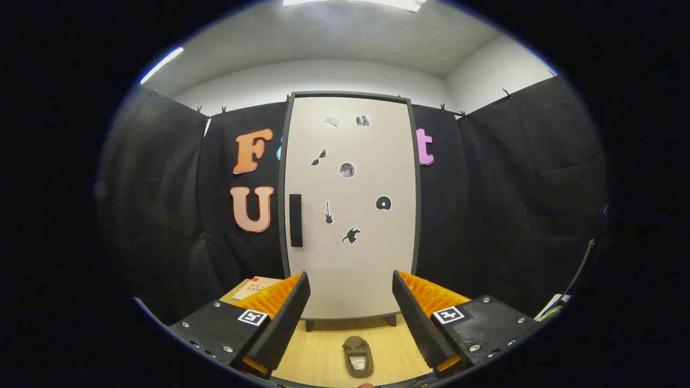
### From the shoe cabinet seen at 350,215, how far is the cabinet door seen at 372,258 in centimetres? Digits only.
14

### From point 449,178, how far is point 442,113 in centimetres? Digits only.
54

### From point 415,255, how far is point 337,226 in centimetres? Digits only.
24

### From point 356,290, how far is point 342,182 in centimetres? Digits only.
33

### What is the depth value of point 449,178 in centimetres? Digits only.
95

